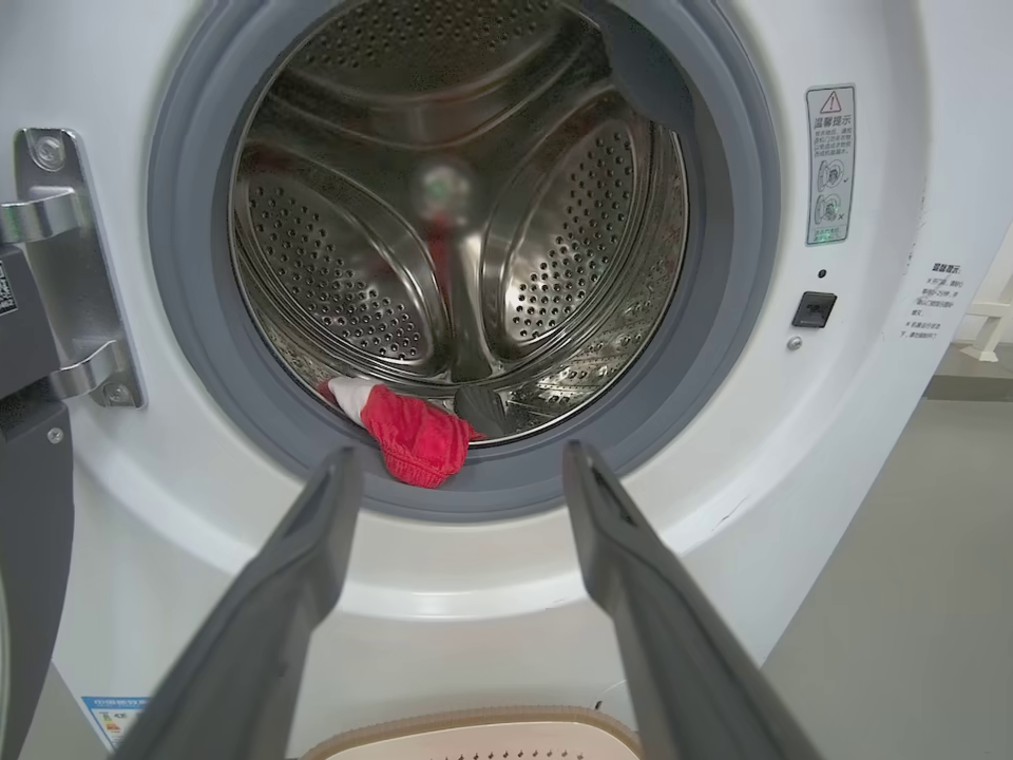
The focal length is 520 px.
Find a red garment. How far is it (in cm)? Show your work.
Location: (416, 438)
Edges: (321, 384), (460, 468)
Size in the image = √((460 - 321)² + (468 - 384)²) = 162 px
Actual size ≈ 11.8 cm
Distance = focal length × actual size / size in the image = 520 × 11.8 / 162 = 37.9 cm
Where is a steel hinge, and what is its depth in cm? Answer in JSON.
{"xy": [67, 276], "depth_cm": 22.2}
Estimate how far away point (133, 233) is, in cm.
23.0
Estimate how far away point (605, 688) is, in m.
0.439
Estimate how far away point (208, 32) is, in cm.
19.5
